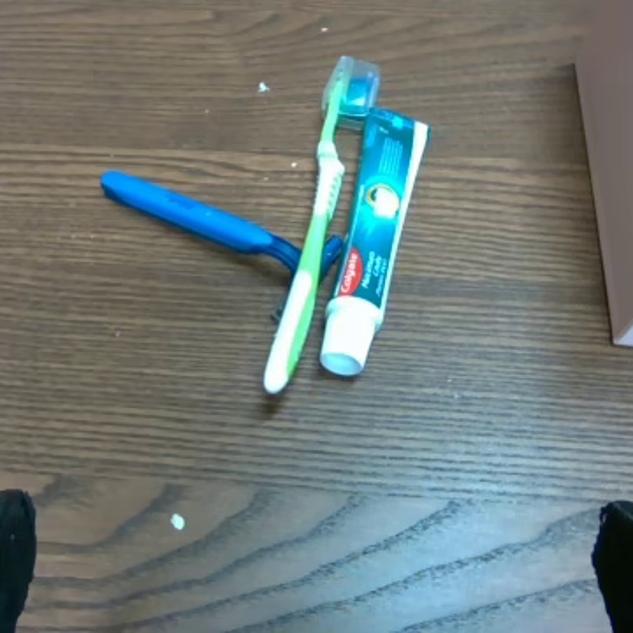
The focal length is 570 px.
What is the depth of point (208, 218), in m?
0.233
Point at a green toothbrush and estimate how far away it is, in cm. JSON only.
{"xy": [356, 78], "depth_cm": 28.4}
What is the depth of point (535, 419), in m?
0.204
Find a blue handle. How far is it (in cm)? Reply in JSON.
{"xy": [155, 201], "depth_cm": 24.2}
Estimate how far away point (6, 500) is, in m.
0.088
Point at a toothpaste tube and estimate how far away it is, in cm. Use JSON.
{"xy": [394, 143], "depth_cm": 25.8}
